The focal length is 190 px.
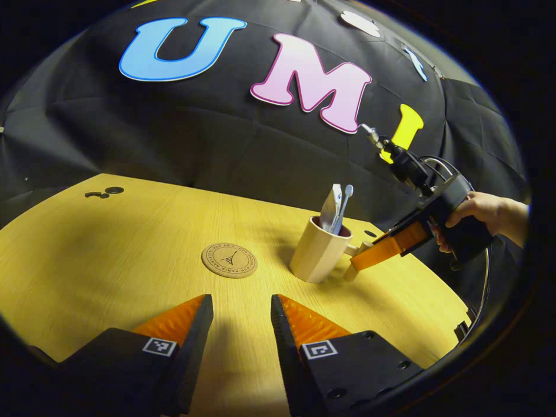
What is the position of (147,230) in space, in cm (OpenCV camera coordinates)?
(-22.5, 4.4, 26.9)

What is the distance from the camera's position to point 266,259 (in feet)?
1.069

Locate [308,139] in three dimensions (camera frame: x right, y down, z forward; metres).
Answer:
(0.096, -0.229, 0.515)

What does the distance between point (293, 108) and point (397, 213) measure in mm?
744

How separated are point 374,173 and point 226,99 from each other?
0.575 metres

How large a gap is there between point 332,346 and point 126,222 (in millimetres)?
364

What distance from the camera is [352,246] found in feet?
0.928

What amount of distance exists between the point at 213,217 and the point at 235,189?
0.189 metres

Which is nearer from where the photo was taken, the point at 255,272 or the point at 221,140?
the point at 255,272

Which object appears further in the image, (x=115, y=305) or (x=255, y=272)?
(x=255, y=272)

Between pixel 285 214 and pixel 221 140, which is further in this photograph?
pixel 285 214

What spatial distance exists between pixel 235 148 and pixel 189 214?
24.4cm

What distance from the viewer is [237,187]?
0.575 metres

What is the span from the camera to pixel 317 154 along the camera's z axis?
0.553 meters

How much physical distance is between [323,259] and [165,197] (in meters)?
0.404

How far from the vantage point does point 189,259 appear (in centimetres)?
25.2

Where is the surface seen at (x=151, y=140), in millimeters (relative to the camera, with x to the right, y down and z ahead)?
(-337, -219, 400)

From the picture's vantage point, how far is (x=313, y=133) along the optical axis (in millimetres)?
506

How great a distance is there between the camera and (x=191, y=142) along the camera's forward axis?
1.447 feet

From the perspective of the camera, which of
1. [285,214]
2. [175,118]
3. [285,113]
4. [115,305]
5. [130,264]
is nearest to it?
[115,305]

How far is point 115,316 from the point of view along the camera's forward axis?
0.345 feet

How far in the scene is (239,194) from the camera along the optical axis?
0.592 metres

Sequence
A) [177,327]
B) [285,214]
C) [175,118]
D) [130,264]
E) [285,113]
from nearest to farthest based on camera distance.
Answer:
[177,327] < [130,264] < [175,118] < [285,113] < [285,214]
